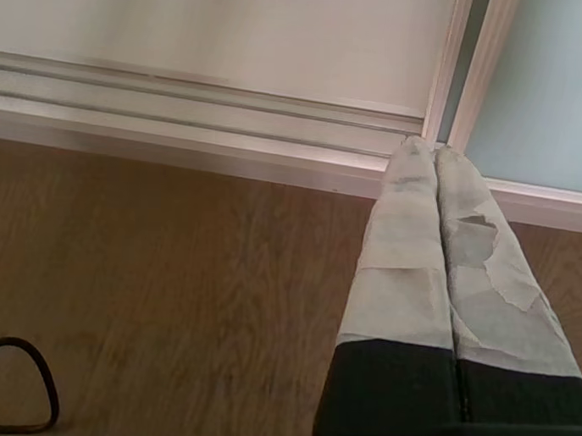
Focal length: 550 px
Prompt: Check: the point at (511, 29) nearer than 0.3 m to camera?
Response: no

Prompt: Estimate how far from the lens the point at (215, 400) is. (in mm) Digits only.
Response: 667

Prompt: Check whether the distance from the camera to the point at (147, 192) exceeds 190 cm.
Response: no

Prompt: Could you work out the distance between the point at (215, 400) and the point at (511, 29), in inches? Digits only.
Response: 20.4

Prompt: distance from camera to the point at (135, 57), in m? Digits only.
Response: 0.789

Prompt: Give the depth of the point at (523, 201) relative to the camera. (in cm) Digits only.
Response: 72.1

